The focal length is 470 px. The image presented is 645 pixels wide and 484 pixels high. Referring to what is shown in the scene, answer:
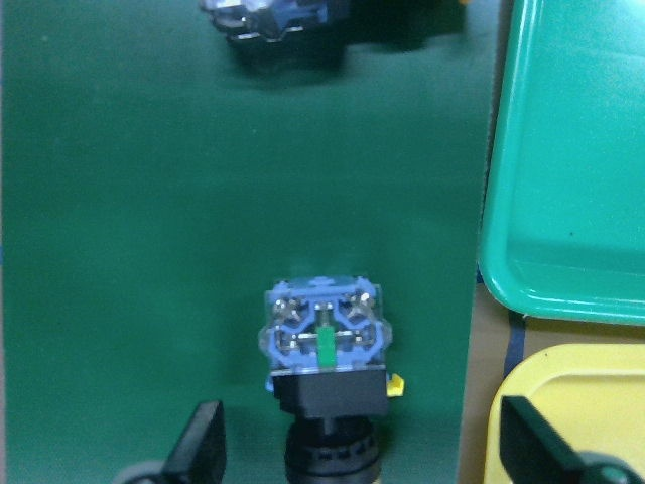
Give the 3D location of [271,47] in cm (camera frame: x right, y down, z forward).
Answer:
(-1.6, -5.9, 14.2)

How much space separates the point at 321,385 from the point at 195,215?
6.4 cm

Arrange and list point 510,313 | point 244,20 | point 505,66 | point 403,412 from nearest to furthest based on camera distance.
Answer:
point 244,20
point 403,412
point 505,66
point 510,313

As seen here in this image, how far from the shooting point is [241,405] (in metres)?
0.153

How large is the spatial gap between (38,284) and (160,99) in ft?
0.222

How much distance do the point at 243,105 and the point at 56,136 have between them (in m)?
0.056

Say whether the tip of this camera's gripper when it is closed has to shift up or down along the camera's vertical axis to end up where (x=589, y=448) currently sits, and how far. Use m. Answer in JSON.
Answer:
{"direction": "down", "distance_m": 0.050}

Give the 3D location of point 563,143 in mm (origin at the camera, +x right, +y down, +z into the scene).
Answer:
(116, -48, 227)

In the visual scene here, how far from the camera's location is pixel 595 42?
0.732ft

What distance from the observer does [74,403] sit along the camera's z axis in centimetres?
14.7

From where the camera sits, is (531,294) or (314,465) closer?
(314,465)

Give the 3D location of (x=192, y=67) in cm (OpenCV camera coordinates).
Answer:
(-4.0, -5.3, 14.1)

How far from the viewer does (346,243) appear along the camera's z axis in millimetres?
151

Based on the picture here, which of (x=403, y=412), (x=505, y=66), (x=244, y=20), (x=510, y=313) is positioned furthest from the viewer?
(x=510, y=313)

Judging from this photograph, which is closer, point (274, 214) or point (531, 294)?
point (274, 214)

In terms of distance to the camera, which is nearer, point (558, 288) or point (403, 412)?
point (403, 412)

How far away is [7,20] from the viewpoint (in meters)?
0.134

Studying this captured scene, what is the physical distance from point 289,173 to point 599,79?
0.173 metres

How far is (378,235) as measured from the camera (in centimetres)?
15.2

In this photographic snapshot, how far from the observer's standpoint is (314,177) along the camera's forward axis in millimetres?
148

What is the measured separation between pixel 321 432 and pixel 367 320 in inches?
1.39

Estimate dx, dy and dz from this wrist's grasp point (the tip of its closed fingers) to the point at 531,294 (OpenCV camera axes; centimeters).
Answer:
(8.1, -3.4, 4.9)

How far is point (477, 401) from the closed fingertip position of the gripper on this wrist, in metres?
0.101

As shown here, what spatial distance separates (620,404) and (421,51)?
213 millimetres

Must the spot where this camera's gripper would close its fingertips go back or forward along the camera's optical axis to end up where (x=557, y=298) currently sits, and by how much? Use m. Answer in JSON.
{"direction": "forward", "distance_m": 0.051}

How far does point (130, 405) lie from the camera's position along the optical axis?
14.9 centimetres

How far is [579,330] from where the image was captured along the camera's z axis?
237 mm
